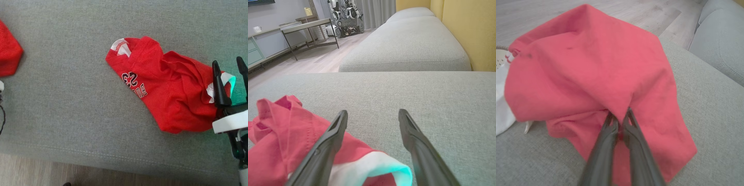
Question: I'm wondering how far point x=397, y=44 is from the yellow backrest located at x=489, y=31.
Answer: 32.5 centimetres

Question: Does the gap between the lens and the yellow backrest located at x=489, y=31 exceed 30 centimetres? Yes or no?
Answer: yes

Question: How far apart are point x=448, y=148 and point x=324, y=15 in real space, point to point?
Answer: 446.6 centimetres

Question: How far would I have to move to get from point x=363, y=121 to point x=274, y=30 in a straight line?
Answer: 264.6 centimetres

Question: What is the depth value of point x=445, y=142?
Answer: 15.0 centimetres

